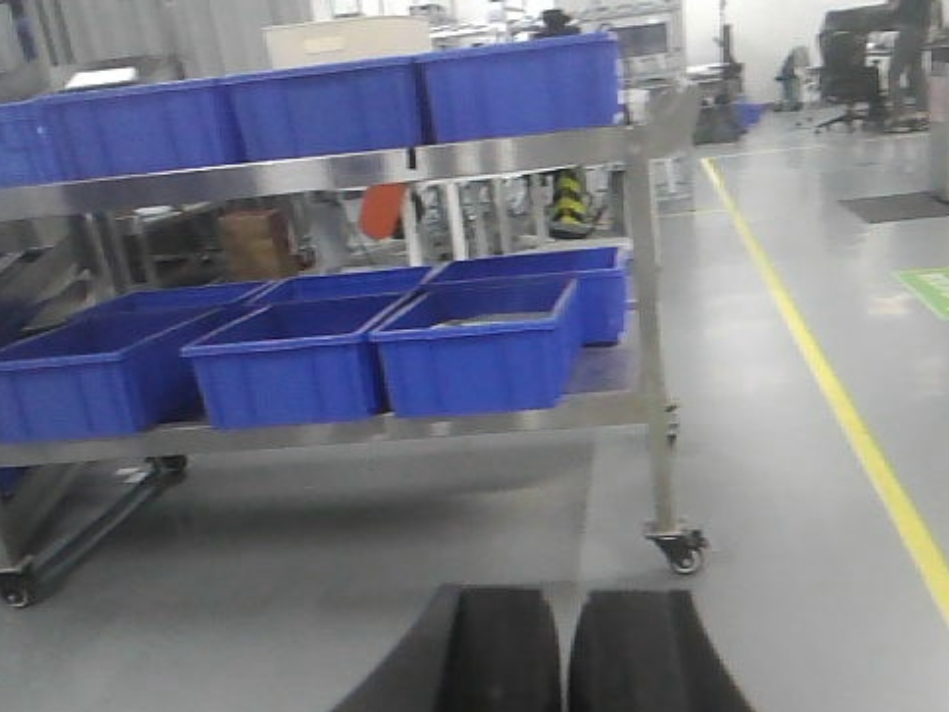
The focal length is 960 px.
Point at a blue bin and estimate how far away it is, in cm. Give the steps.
Pixel: (508, 89)
Edge pixels: (426, 99), (619, 77)
Apparent size = √((619 − 426)² + (99 − 77)²) = 194 px
Physical size ≈ 34.7 cm
Depth = focal length × physical size ÷ apparent size = 960 × 34.7 ÷ 194 = 171.7 cm
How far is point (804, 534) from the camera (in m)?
2.052
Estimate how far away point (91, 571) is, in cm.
230.2
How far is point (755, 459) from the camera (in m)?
2.423
